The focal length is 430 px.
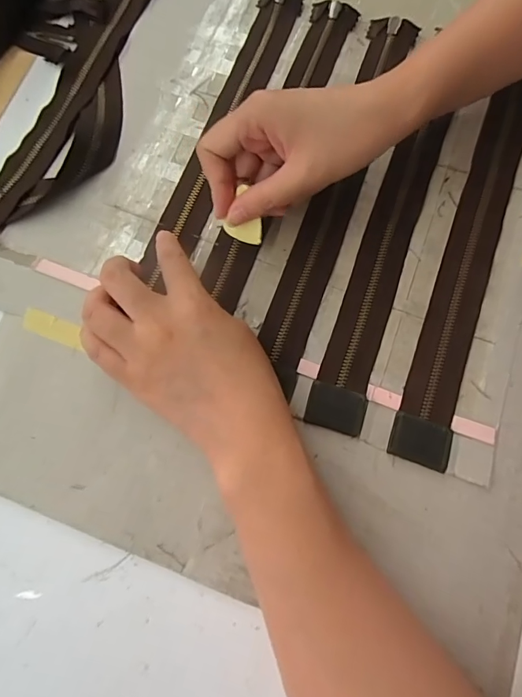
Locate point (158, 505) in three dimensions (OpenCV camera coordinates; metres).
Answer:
(-0.063, 0.093, 0.278)

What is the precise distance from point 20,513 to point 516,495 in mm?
299

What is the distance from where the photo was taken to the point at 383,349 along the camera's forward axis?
29.2cm

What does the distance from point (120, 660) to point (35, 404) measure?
157 millimetres

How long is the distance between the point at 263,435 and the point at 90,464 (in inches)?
4.68

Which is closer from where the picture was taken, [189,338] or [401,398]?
[189,338]

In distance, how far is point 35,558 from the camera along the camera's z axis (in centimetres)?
27.7

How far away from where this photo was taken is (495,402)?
283 millimetres

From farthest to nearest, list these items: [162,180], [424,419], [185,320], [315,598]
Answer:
[162,180] → [424,419] → [185,320] → [315,598]

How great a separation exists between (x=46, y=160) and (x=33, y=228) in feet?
0.186

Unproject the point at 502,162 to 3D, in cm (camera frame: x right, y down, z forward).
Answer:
(18.1, -14.0, 31.2)

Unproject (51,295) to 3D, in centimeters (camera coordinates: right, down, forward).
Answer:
(-14.7, -3.9, 29.8)

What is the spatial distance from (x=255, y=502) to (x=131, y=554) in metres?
0.096

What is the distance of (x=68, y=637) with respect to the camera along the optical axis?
272 mm

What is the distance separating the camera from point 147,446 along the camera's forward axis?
287 millimetres

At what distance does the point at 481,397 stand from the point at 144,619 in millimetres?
243

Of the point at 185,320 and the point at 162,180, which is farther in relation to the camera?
the point at 162,180

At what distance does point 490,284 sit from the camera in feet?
0.969

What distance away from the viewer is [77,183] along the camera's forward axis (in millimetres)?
312

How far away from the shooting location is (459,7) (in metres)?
0.325

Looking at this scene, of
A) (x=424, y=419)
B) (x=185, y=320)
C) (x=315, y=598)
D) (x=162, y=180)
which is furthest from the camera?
(x=162, y=180)

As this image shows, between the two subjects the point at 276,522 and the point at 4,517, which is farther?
the point at 4,517

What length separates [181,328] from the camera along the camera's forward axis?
0.794 feet
